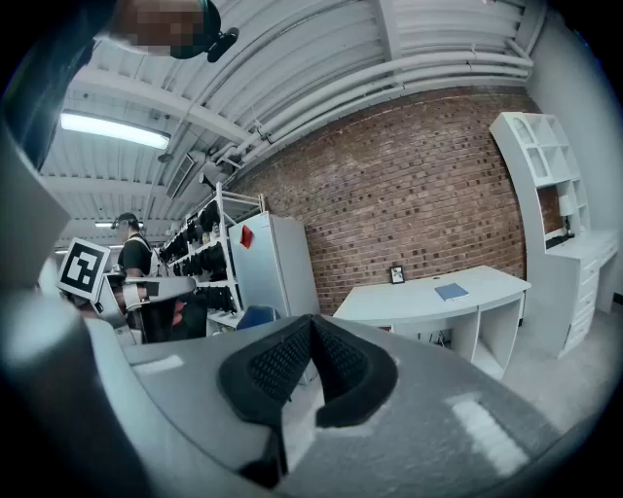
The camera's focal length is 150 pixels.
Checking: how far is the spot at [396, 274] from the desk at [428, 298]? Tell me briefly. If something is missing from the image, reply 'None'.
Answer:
The vector from the spot at [396, 274] to the desk at [428, 298] has a length of 0.427m.
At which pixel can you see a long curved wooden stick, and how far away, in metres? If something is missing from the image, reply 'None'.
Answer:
None
